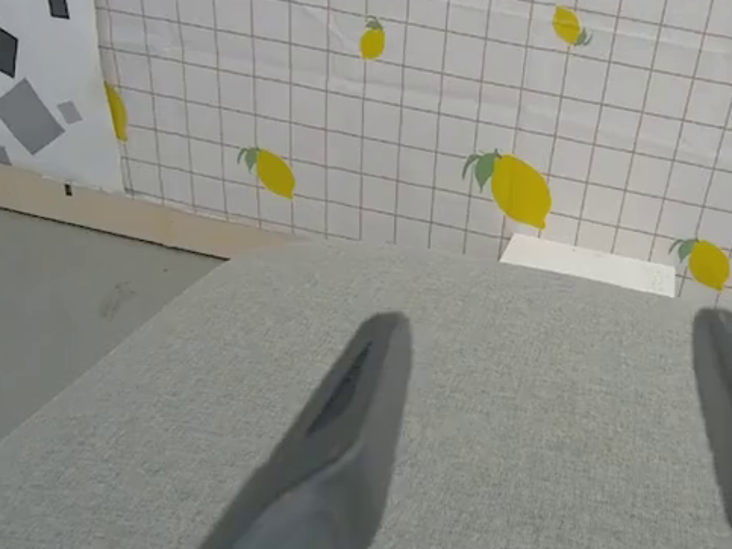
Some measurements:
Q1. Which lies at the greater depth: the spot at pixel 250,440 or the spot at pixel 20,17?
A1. spot at pixel 20,17

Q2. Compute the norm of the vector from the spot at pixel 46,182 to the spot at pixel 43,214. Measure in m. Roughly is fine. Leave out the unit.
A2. 0.06

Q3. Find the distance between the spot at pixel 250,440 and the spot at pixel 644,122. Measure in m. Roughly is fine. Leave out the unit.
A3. 0.69

